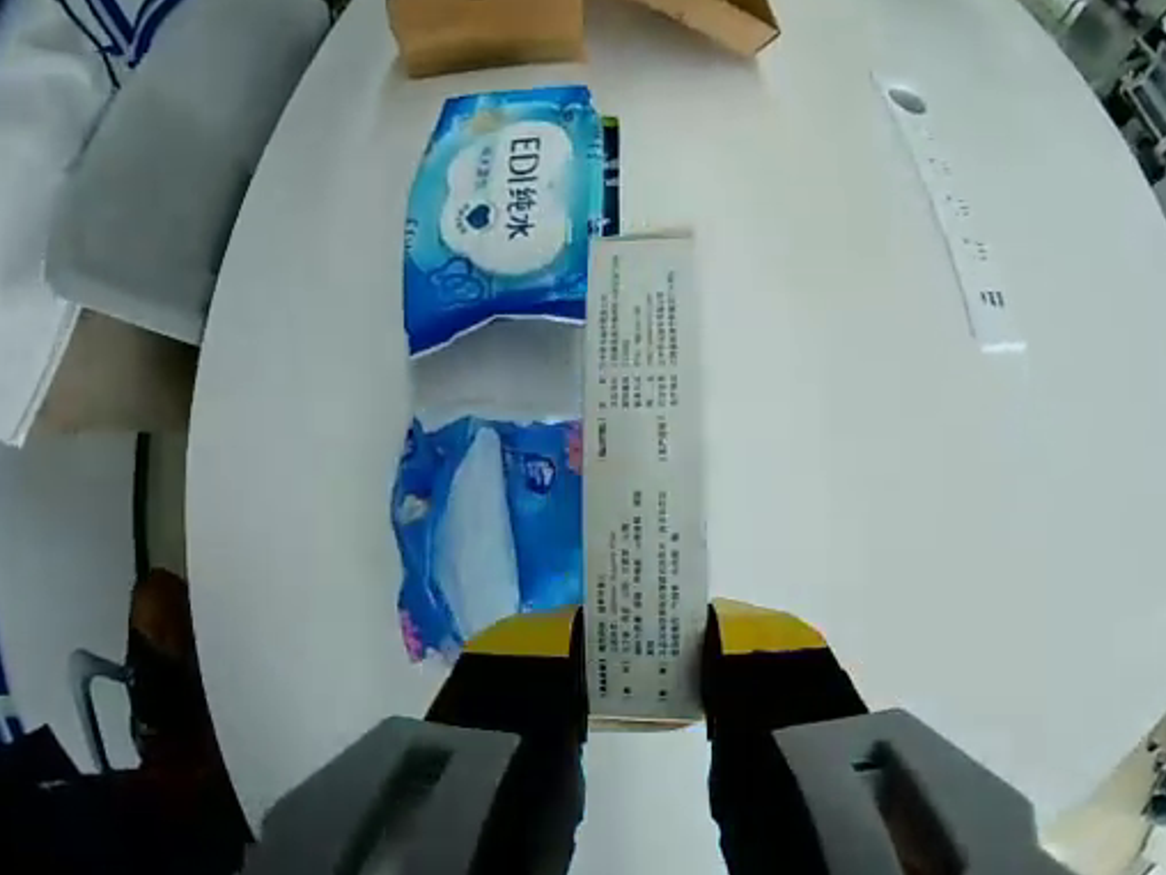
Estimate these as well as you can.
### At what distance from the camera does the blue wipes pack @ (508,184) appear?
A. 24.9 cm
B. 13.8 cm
A

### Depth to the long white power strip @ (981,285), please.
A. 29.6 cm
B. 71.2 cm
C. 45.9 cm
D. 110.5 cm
A

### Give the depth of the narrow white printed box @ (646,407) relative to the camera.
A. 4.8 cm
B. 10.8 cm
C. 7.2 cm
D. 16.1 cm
B

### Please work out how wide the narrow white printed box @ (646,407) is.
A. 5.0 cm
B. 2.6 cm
B

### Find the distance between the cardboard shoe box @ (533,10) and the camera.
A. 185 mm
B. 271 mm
B

